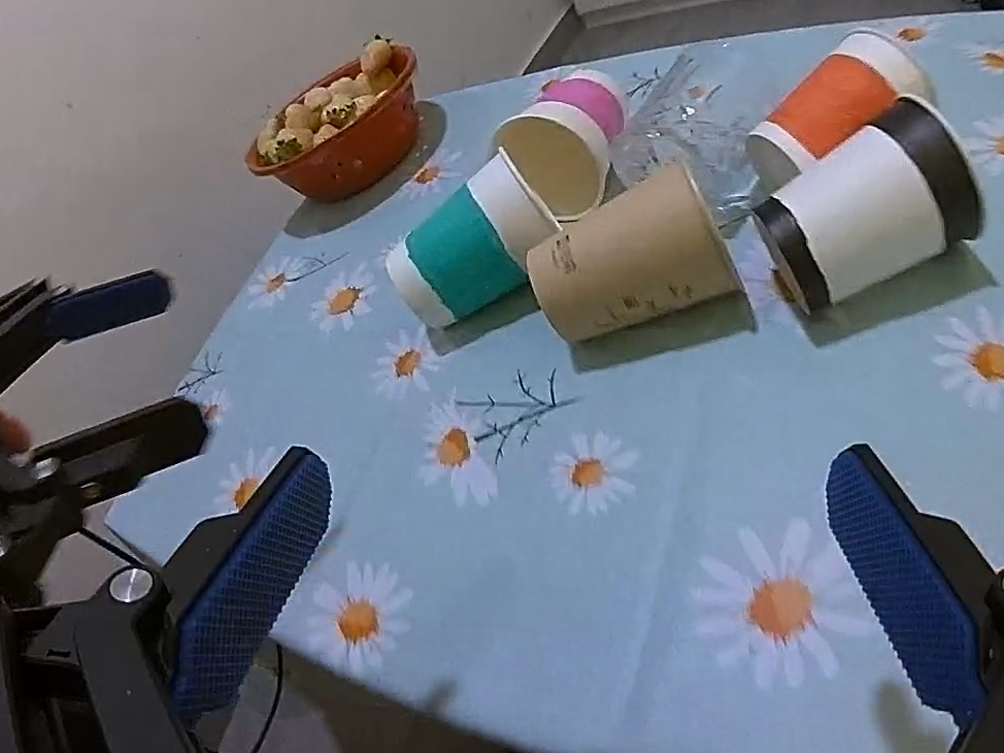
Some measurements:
Query: Which way, left or right in the camera's view, would the teal-sleeved cup at (469, 253) move if kicked on the side turned toward the brown cup at (639, 267)?
Result: left
Query: Which way would a fan aimed from the orange cup at (841, 92) at the brown cup at (639, 267) push the air, right or left as seen by the camera?
Result: left
Query: A vertical line sweeps across the photo from left to right. Which does it reach last, the orange cup at (841, 92) or the teal-sleeved cup at (469, 253)?
Result: the orange cup
Query: Viewing this photo on a small screen that starts at the top and scrolls down, which of the pink cup at (567, 132) or the brown cup at (639, 267) comes into view first?
Result: the pink cup
